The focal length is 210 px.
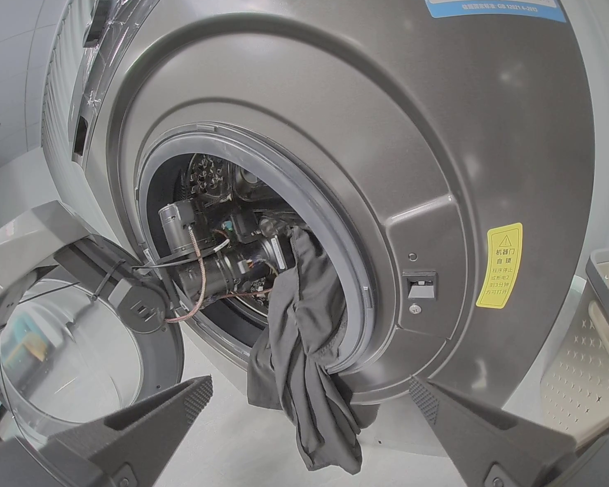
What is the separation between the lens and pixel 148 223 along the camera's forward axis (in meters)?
0.25

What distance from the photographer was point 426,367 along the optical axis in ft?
0.52

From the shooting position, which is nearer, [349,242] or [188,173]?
[349,242]

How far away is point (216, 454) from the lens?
1.136 ft

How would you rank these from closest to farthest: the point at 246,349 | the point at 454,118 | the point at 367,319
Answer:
1. the point at 454,118
2. the point at 367,319
3. the point at 246,349

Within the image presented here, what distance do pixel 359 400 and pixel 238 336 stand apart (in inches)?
8.29

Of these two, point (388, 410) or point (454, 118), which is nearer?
point (454, 118)

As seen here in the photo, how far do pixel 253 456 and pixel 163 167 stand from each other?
0.58 meters

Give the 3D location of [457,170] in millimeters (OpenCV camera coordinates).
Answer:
(69, -35, 84)

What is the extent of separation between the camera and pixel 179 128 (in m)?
0.15

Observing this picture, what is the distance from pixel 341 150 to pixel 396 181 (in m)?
0.03

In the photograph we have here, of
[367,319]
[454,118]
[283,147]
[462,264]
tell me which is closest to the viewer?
[454,118]

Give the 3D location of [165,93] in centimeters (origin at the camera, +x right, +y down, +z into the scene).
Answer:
(-11.2, -12.6, 14.0)

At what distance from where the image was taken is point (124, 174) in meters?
0.23

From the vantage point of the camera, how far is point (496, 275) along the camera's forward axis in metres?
0.09

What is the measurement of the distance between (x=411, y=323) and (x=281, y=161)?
0.14 meters

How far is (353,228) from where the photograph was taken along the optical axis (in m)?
0.13

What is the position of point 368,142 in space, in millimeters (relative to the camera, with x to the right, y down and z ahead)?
(32, -52, 103)

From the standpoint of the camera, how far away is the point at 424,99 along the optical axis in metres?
0.08

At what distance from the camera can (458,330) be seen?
123 mm

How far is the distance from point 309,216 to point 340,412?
258mm

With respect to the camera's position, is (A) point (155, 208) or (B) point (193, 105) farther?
(A) point (155, 208)

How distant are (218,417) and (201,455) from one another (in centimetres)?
11.5
